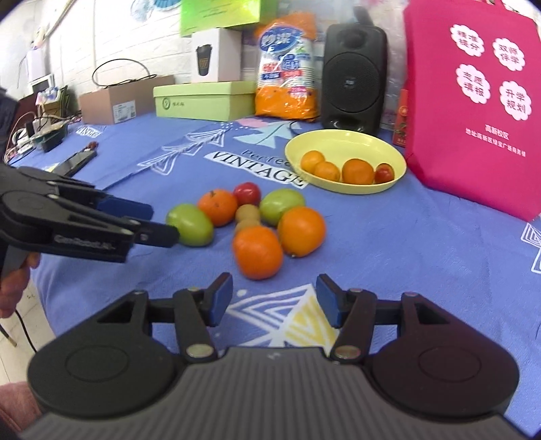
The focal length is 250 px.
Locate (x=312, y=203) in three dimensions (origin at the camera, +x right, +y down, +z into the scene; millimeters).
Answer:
(46, -15, 287)

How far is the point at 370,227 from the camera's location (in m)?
0.25

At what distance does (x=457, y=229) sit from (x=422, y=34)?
319 mm

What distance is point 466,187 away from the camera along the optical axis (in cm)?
28.1

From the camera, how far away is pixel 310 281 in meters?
0.19

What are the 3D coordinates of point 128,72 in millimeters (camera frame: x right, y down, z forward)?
(-612, -614, 814)

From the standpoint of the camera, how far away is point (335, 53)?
39.0cm

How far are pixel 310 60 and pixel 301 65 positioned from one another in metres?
0.03

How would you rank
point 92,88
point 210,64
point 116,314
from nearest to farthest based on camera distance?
point 116,314 → point 210,64 → point 92,88

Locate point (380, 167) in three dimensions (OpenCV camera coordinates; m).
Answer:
(0.141, -0.064, 0.303)

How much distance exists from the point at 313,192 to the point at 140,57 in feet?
3.09

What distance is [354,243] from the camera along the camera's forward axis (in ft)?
0.75

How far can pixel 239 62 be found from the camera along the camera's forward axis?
22.98 inches

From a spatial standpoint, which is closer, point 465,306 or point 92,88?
point 465,306

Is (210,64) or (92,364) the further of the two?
(210,64)

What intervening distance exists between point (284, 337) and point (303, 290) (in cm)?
4.4

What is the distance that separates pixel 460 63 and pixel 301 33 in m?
0.35

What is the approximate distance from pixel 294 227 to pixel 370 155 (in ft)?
0.83

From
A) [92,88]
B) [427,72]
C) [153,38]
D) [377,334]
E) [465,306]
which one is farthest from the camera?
[92,88]

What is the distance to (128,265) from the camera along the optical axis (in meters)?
0.20

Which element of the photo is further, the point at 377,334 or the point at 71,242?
the point at 377,334

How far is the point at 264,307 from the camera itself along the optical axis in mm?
165

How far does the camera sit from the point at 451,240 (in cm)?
22.6
